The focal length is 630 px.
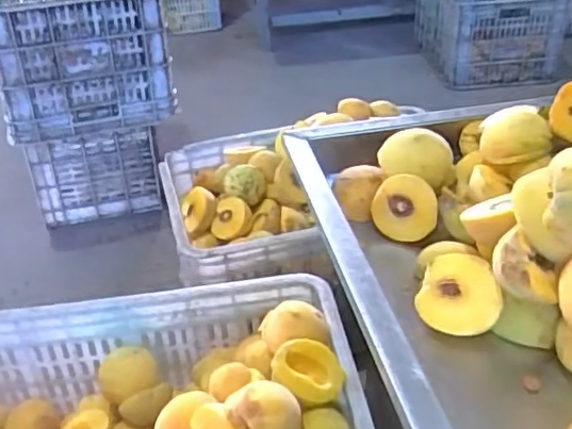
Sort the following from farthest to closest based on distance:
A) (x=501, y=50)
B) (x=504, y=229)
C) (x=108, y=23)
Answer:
(x=501, y=50) → (x=108, y=23) → (x=504, y=229)

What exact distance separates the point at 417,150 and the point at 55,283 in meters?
0.941

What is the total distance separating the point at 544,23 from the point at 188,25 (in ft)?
4.646

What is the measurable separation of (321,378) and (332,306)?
0.450 ft

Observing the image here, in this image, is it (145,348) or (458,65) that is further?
(458,65)

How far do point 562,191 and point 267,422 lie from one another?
322 millimetres

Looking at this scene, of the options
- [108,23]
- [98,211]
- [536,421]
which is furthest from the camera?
[98,211]

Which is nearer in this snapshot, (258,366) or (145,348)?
(258,366)

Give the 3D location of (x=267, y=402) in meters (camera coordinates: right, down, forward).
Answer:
(-0.017, 0.177, 0.598)

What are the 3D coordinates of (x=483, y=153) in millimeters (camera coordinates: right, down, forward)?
(211, -65, 687)

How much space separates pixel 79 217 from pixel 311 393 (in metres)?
0.956

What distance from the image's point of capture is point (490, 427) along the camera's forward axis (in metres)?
0.479

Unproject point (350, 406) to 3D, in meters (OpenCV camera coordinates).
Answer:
(0.066, 0.197, 0.660)

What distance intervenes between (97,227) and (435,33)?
135.0cm

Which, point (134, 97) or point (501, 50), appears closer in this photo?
point (134, 97)

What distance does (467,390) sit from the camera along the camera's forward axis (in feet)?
1.666

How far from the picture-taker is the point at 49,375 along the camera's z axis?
85.0cm

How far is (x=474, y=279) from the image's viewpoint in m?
0.556

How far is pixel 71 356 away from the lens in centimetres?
84.0

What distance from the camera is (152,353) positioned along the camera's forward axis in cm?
85.2

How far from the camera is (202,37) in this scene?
8.641 ft

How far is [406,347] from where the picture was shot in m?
0.479

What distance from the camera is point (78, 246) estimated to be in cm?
138.9
